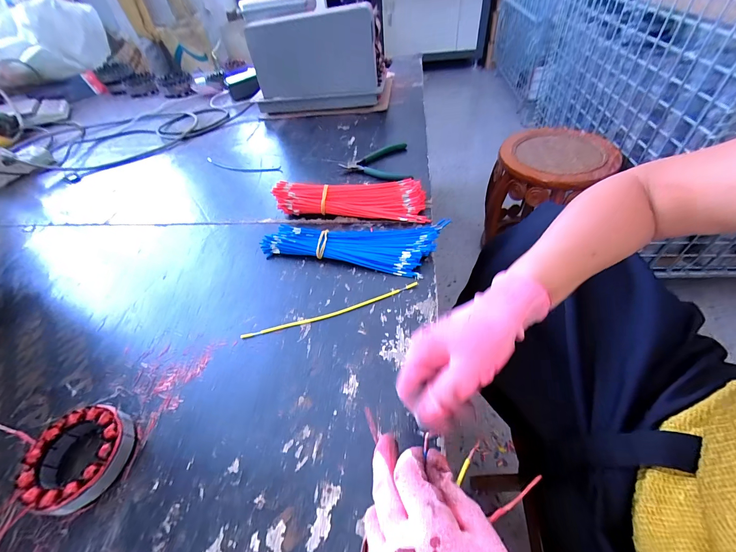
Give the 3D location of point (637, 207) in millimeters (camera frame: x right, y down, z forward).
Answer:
(244, -62, 284)

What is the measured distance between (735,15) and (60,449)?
127.5 cm

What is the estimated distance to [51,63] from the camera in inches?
43.50

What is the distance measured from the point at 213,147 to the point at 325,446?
0.731 m

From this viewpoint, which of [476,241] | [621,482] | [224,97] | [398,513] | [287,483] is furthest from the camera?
[476,241]

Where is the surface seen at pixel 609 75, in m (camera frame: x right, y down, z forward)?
(0.719, -0.595, 0.932)

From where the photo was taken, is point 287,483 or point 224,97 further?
point 224,97

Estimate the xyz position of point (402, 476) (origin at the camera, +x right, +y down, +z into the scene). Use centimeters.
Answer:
(2.2, 13.2, 20.6)

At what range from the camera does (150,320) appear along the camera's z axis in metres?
0.420

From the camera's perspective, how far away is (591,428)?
36.3 cm

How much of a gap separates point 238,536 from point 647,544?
13.63 inches

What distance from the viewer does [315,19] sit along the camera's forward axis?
0.715 m

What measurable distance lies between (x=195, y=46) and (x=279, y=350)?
2.322 meters

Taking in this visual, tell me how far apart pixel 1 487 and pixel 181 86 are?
1.139 metres

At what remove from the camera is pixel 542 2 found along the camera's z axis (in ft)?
4.855

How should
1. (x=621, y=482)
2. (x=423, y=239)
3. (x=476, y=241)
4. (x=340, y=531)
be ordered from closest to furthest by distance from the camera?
1. (x=340, y=531)
2. (x=621, y=482)
3. (x=423, y=239)
4. (x=476, y=241)

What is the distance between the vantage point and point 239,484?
0.284 meters

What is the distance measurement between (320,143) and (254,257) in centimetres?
37.3

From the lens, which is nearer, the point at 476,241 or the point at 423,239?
the point at 423,239

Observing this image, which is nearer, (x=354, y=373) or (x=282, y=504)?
(x=282, y=504)

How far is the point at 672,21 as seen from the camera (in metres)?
0.731

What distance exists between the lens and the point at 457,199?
55.31 inches

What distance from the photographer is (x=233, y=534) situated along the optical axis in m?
0.259
